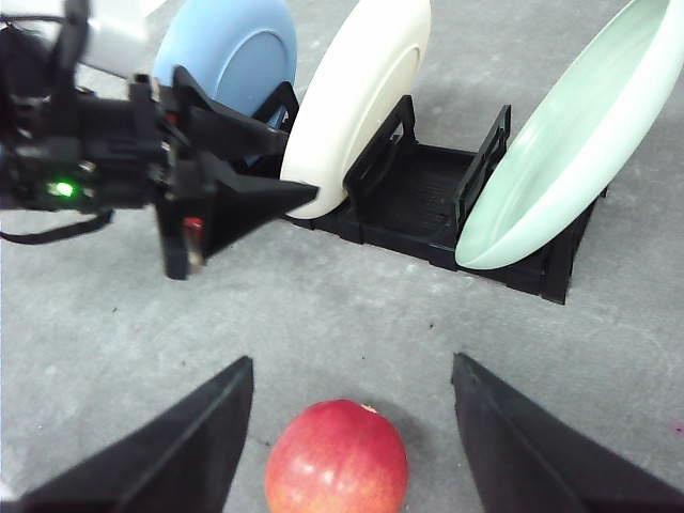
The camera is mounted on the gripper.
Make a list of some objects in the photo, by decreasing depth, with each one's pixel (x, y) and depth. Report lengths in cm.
- black dish rack: [406, 196]; 43.3 cm
- blue plate: [239, 51]; 40.0 cm
- light green plate: [576, 141]; 31.9 cm
- cream plate: [374, 60]; 31.1 cm
- red apple: [338, 455]; 25.0 cm

